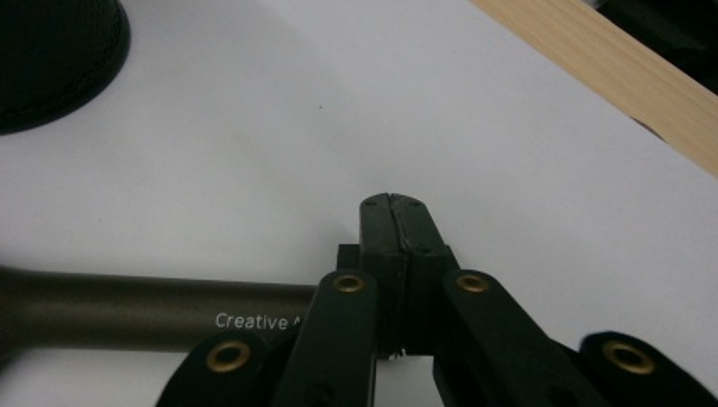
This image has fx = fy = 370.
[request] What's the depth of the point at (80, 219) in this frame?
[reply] Roughly 11.3 centimetres.
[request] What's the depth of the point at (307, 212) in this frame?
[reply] Roughly 12.4 centimetres.
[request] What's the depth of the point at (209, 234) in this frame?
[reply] Roughly 11.7 centimetres.
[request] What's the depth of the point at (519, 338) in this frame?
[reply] Roughly 5.5 centimetres.
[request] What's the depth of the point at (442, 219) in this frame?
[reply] Roughly 13.1 centimetres.
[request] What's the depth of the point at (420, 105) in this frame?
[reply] Roughly 15.0 centimetres.
